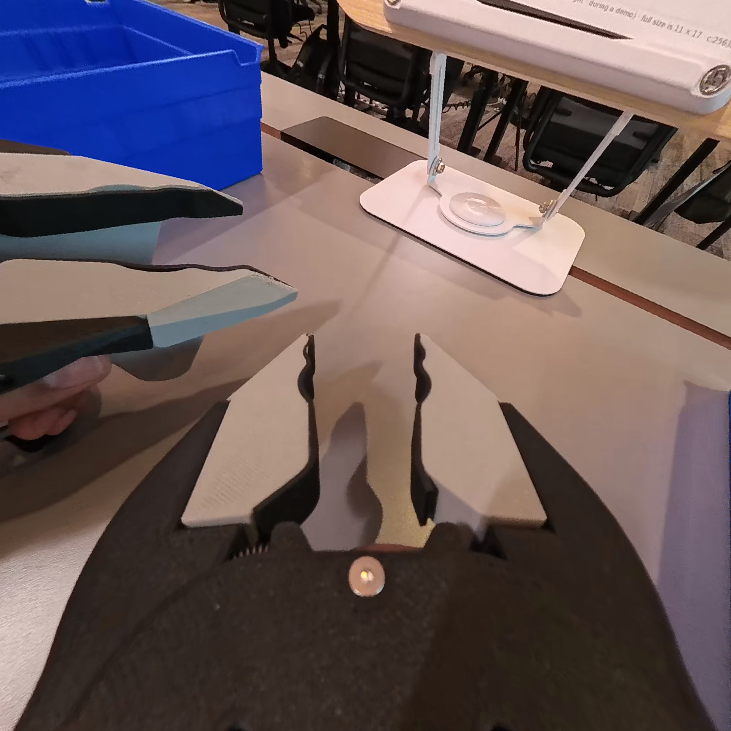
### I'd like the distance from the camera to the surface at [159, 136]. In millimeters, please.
239 mm

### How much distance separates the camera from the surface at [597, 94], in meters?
0.191 m

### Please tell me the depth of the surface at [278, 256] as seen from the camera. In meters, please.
0.269 m

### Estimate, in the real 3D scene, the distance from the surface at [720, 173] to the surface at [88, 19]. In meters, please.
2.213 m

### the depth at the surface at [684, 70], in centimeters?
16.1 cm

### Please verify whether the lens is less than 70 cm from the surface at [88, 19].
yes

